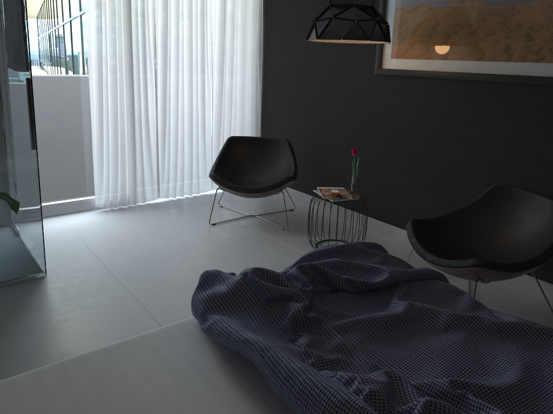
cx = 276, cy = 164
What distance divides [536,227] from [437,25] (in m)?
1.56

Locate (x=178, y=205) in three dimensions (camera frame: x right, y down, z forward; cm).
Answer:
(-96, 40, 466)

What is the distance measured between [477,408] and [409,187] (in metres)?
2.64

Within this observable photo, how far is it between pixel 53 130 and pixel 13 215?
1404 millimetres

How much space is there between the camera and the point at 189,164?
4.88 m

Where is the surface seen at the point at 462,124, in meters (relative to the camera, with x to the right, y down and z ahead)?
(1.32, -0.29, 3.39)

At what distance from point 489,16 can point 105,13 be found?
304cm

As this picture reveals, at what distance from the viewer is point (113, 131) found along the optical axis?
435cm

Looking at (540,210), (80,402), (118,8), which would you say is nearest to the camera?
(80,402)

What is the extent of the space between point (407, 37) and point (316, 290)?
2.48 m

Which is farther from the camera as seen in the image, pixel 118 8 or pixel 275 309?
pixel 118 8

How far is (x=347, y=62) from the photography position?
4.20 m

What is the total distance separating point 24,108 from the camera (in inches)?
112

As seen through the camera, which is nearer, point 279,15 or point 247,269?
point 247,269

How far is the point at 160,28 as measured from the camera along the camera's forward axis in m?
4.45

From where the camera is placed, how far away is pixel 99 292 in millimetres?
2910

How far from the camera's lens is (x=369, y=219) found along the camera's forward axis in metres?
4.18

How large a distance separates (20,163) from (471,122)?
296cm

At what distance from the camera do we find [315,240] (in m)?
3.58

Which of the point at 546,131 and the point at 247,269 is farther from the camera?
the point at 546,131

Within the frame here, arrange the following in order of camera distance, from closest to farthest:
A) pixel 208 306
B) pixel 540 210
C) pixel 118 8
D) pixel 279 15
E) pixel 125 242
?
pixel 208 306 < pixel 540 210 < pixel 125 242 < pixel 118 8 < pixel 279 15

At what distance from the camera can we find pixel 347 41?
12.0 feet

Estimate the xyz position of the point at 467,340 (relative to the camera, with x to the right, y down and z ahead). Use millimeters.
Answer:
(635, 588, 1587)
